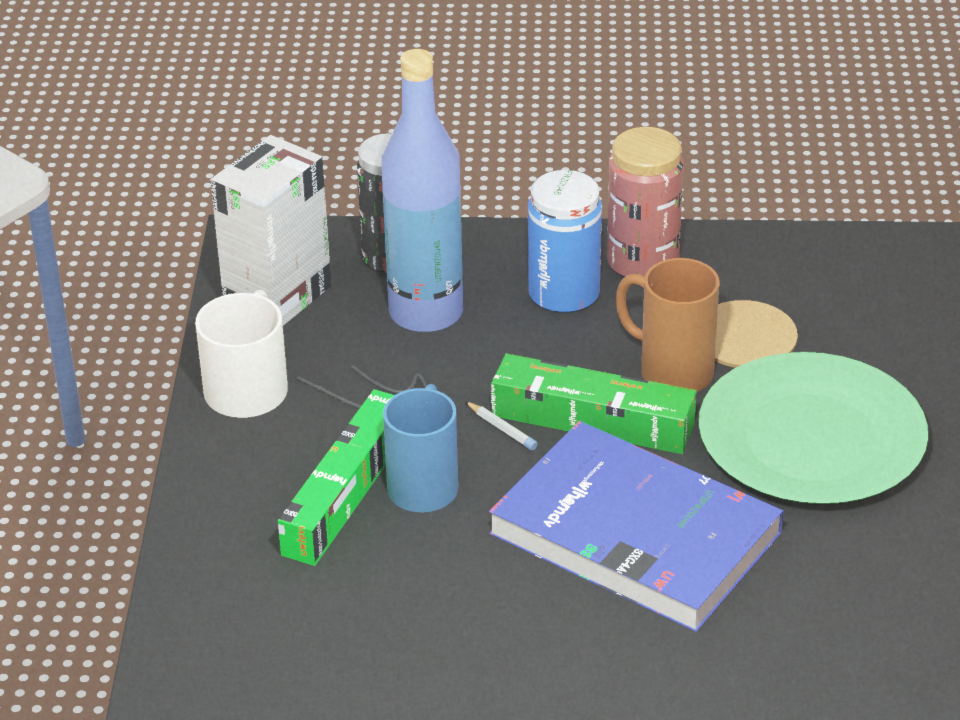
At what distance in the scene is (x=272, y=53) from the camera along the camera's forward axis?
431.7 cm

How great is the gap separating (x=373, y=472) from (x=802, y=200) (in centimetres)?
182.1

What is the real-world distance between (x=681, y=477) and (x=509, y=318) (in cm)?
31.3

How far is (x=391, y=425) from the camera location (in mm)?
2213

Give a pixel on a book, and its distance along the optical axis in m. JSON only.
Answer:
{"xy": [637, 524], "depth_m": 2.204}

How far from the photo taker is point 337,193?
399.3 cm

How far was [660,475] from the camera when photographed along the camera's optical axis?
2253 millimetres

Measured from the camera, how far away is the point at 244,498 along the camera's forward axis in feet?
7.48

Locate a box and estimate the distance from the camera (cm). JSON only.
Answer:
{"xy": [273, 225], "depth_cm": 239.0}

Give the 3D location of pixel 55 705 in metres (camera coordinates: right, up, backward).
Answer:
(-0.545, -0.444, -3.147)

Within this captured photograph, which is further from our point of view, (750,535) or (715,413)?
(715,413)

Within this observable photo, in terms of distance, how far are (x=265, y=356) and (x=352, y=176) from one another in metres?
1.73

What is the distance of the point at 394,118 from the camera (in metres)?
4.16

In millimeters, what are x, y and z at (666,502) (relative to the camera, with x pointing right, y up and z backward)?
(169, -129, -2226)

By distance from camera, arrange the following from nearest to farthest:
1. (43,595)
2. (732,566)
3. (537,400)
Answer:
(732,566), (537,400), (43,595)

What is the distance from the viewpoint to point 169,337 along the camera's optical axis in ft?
12.19

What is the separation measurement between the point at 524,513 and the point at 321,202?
42.4 cm

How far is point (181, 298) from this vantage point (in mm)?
3788

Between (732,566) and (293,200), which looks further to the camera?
(293,200)
